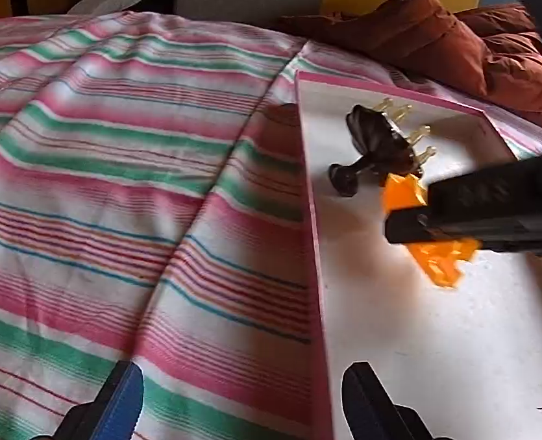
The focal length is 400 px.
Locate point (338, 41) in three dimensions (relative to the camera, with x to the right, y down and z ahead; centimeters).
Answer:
(8.5, -22.0, 45.3)

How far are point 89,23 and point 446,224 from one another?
1.666 ft

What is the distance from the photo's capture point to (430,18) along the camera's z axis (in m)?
0.389

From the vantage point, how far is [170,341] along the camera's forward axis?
0.169 meters

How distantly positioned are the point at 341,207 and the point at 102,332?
15.8 cm

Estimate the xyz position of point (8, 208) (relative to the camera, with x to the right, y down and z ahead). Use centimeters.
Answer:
(-17.2, -1.2, 22.2)

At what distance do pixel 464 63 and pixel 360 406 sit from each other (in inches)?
17.41

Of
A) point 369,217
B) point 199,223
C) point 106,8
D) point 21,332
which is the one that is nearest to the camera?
point 21,332

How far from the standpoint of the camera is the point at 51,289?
185 millimetres

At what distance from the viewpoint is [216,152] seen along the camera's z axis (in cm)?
28.0

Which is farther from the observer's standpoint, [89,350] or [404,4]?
[404,4]

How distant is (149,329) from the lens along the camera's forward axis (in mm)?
165

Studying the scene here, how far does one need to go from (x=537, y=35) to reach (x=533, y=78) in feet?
0.692

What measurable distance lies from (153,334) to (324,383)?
0.077m

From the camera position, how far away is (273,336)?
0.184 meters

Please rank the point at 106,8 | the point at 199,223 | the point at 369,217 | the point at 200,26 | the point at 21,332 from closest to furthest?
1. the point at 21,332
2. the point at 199,223
3. the point at 369,217
4. the point at 200,26
5. the point at 106,8

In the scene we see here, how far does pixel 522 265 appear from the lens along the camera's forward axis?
24.0cm

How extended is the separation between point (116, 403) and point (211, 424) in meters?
0.073

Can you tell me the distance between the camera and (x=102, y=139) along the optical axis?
281 mm

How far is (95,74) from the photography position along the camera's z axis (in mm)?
355

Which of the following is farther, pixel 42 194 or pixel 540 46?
pixel 540 46

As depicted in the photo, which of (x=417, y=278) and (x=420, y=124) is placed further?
(x=420, y=124)

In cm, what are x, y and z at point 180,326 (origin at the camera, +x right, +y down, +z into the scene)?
(-4.2, 4.9, 17.7)
